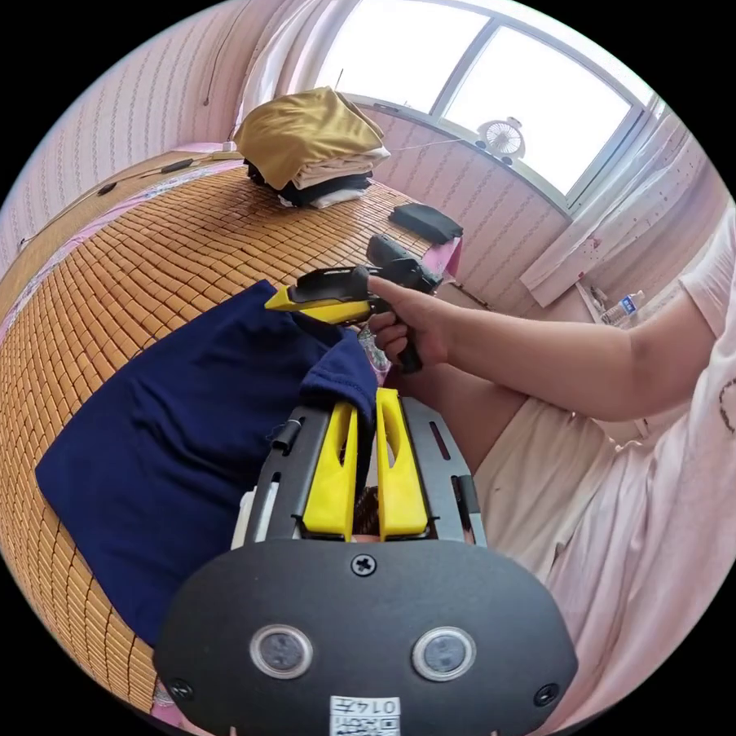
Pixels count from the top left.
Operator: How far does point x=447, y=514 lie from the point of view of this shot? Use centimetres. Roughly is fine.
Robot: About 6 centimetres.
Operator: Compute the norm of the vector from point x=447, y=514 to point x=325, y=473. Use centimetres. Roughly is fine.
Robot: About 4 centimetres.
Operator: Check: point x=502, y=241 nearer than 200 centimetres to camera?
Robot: Yes.
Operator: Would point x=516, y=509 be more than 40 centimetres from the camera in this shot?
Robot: No.
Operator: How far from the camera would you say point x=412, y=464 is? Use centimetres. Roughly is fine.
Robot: About 8 centimetres.
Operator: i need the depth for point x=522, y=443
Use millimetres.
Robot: About 214 millimetres.
